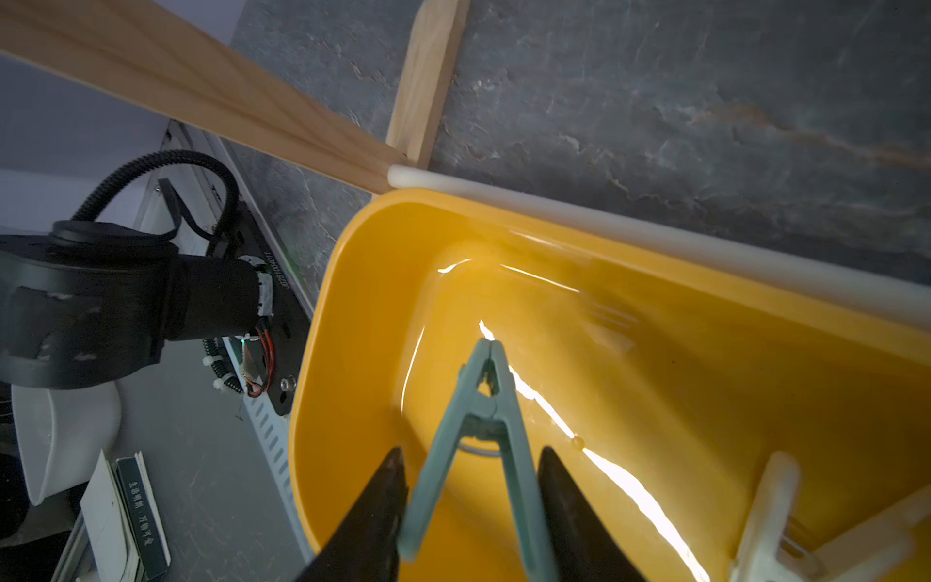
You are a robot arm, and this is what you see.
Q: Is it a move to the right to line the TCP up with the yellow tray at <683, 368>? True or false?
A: true
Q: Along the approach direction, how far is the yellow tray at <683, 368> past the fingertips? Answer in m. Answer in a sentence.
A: Along the tool axis, the yellow tray at <683, 368> sits beyond the tool tip by 0.044 metres.
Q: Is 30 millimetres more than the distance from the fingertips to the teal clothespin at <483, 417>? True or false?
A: true
